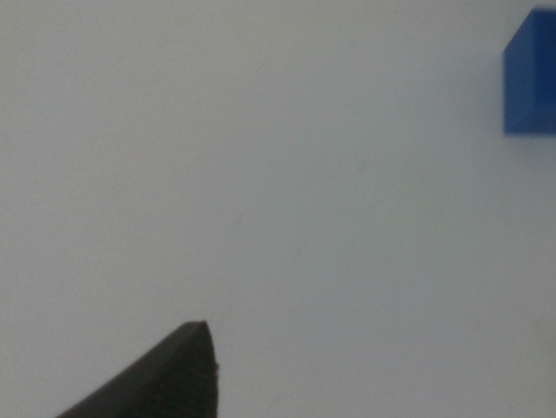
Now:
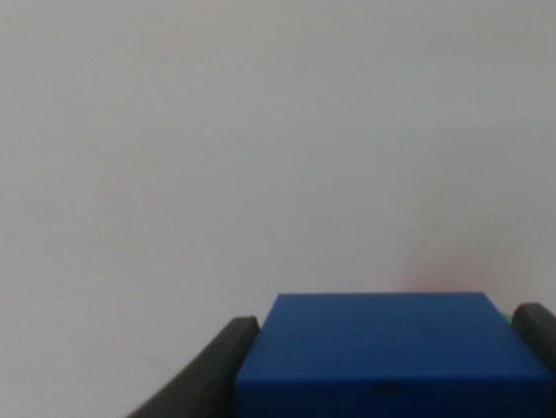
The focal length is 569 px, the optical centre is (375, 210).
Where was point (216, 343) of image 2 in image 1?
on the gripper
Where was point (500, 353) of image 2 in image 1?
on the gripper
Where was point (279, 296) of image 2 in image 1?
moved
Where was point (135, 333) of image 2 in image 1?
[493, 290]
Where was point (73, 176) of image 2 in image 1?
[443, 137]
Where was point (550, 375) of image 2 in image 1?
on the gripper
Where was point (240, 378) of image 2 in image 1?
on the gripper
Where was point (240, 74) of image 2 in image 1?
out of view
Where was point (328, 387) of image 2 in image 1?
moved
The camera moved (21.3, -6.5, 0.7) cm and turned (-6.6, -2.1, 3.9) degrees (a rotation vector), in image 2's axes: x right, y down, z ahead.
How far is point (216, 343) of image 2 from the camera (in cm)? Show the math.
In image 1: it moves with the camera, so can't triangulate
Depth: about 10.2 cm
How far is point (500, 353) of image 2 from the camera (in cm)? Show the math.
In image 1: it moves with the camera, so can't triangulate
Depth: about 11.5 cm
